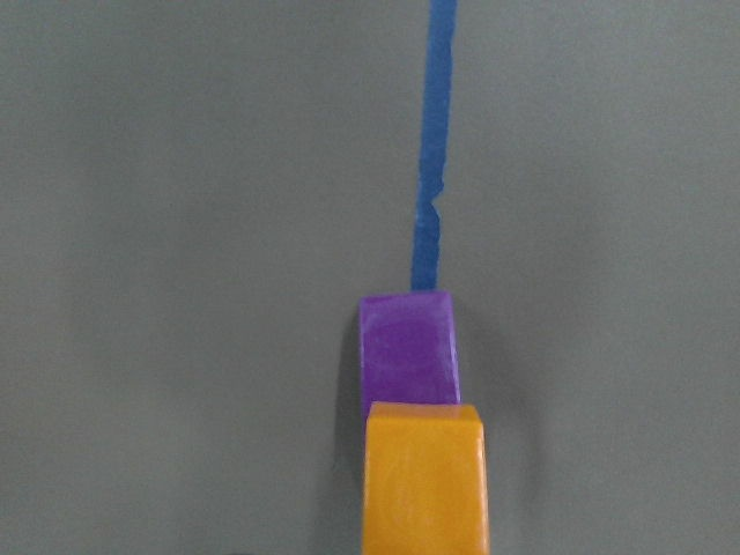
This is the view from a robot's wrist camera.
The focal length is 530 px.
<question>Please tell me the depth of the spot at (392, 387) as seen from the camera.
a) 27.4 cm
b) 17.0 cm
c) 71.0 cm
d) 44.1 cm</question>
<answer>b)</answer>
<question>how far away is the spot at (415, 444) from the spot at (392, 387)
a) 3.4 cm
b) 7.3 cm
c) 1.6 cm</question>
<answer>a)</answer>
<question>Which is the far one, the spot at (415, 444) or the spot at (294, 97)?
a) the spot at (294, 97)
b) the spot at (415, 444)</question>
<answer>a)</answer>
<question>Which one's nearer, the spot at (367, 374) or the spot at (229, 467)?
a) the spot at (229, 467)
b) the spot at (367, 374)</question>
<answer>b)</answer>
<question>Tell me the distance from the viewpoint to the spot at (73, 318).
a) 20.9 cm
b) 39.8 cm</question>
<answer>a)</answer>
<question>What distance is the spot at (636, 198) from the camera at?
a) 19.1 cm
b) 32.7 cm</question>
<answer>a)</answer>
